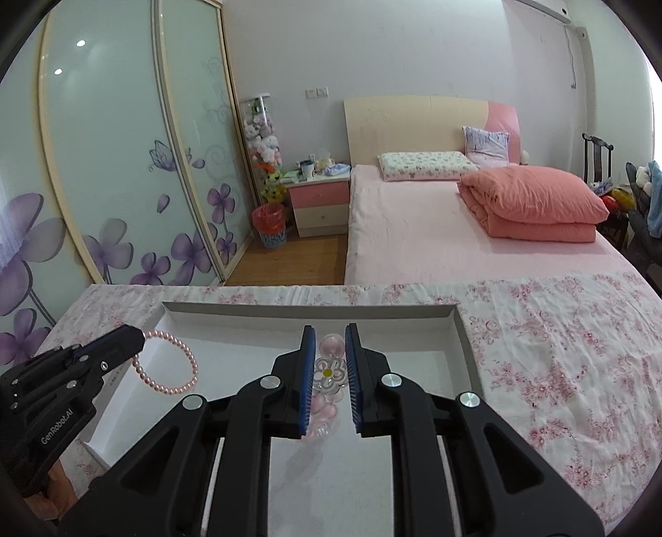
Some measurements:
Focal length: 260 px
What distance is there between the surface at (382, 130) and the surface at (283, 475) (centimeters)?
202.2
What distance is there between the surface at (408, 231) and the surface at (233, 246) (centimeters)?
131.9
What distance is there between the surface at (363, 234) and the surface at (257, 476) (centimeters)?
102.8
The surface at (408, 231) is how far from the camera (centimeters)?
100.3
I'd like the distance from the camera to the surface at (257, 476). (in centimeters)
3.9
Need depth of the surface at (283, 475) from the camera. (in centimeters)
13.3
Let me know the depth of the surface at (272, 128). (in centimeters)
173.5
